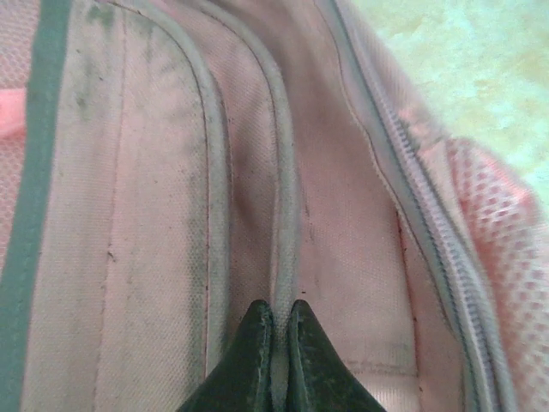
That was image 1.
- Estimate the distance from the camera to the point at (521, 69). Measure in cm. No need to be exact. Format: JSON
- {"value_cm": 17}
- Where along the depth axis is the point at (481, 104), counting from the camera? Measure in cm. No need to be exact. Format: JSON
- {"value_cm": 16}
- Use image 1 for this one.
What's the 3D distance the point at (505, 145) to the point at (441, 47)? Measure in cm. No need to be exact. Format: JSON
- {"value_cm": 6}
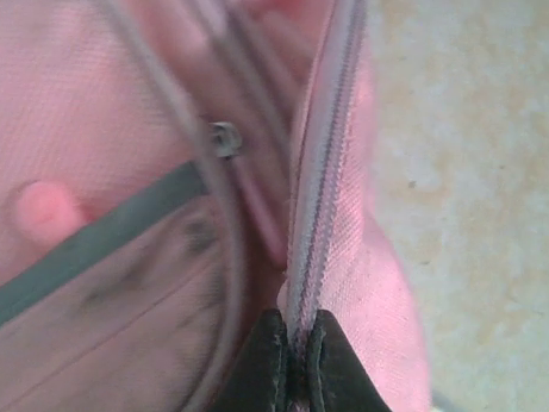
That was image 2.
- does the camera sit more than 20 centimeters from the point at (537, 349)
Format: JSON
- {"value": true}
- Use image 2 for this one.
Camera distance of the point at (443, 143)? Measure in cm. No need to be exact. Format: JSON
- {"value_cm": 33}
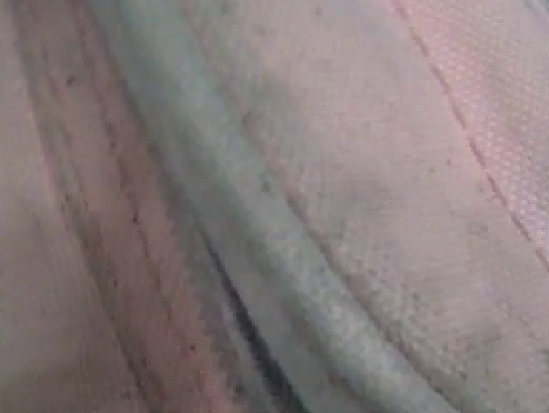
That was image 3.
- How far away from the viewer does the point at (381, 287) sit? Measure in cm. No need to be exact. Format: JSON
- {"value_cm": 14}
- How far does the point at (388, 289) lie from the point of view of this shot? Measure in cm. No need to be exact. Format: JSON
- {"value_cm": 14}
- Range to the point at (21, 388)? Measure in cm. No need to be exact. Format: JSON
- {"value_cm": 15}
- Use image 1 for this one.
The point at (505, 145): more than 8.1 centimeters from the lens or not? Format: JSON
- {"value": true}
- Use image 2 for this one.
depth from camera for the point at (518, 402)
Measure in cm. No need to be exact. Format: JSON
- {"value_cm": 30}
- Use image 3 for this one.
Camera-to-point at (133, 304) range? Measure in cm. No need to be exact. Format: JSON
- {"value_cm": 15}
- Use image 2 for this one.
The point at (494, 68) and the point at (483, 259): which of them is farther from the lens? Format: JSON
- {"value": "point at (494, 68)"}
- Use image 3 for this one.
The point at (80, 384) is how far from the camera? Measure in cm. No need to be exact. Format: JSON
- {"value_cm": 15}
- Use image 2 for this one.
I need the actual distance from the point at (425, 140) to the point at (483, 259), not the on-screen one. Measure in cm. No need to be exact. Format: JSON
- {"value_cm": 9}
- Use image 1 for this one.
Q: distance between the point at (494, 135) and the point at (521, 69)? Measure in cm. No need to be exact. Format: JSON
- {"value_cm": 4}
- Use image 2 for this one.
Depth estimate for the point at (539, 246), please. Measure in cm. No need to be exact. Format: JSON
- {"value_cm": 34}
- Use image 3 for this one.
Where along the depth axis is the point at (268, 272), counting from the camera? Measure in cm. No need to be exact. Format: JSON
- {"value_cm": 14}
